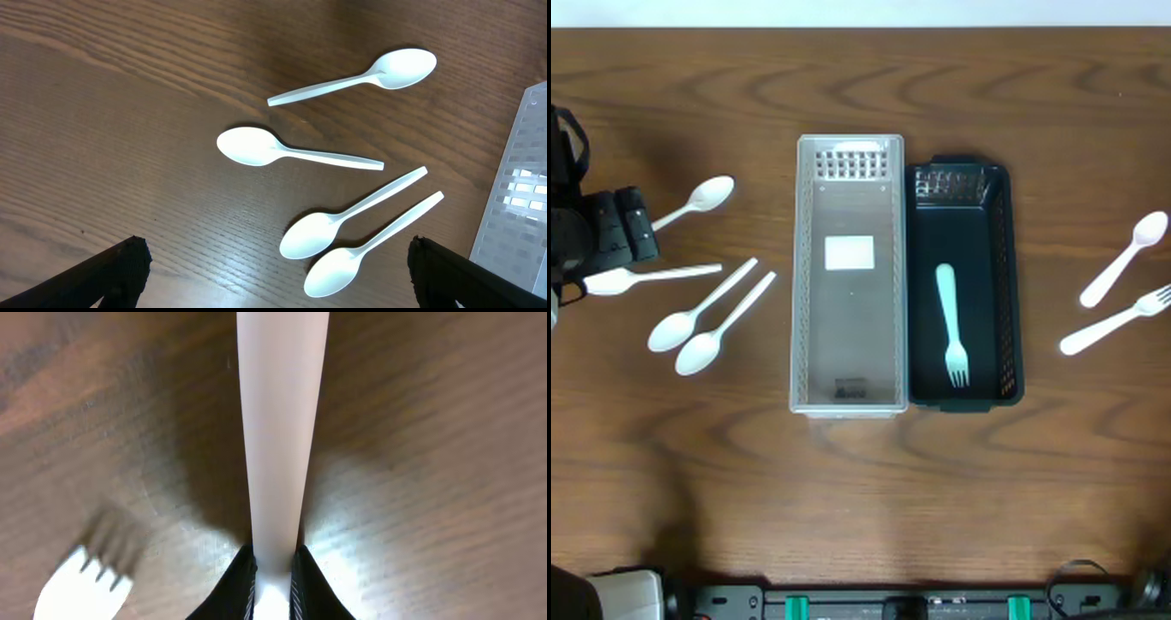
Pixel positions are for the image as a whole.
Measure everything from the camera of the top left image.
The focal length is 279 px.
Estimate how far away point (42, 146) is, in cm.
29.4
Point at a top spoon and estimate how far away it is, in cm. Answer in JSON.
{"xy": [375, 76], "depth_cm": 28.0}
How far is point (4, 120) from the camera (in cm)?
29.5
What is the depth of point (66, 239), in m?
0.292
